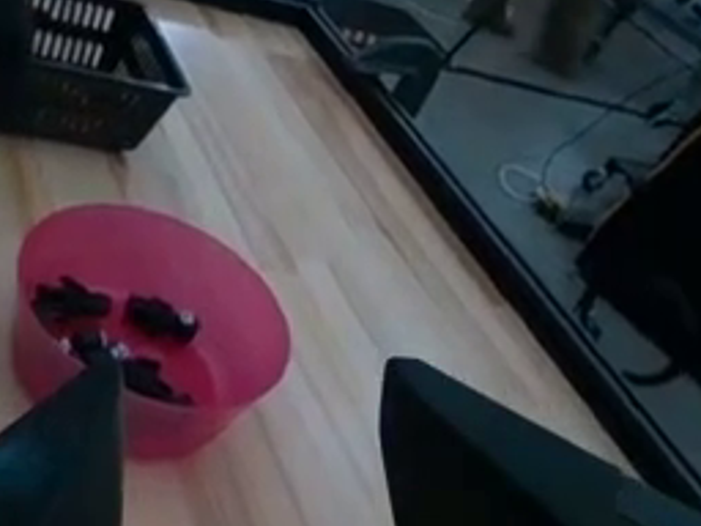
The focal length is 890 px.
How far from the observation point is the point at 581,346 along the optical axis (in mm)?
567

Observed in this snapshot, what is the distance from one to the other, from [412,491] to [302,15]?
74.9 centimetres

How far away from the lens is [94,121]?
1.605ft

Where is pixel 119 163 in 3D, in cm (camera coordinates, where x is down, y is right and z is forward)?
(-5.8, -13.5, 50.7)

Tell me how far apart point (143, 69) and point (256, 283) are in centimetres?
20.1

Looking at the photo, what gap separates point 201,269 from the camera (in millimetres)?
411

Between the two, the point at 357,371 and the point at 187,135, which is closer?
the point at 357,371

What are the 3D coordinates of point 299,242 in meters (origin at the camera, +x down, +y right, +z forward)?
(-0.012, -0.032, 0.537)

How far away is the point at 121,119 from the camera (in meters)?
0.494

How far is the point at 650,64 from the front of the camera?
4360 mm

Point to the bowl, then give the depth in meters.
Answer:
[223, 362], 0.404 meters

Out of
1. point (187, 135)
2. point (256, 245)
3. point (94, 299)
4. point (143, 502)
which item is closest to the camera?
point (143, 502)

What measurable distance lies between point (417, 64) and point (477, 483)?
74.0 cm

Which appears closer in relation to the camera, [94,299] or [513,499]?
[513,499]

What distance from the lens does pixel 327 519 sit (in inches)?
15.00

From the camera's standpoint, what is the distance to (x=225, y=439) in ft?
1.259

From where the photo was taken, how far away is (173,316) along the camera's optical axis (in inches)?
15.97
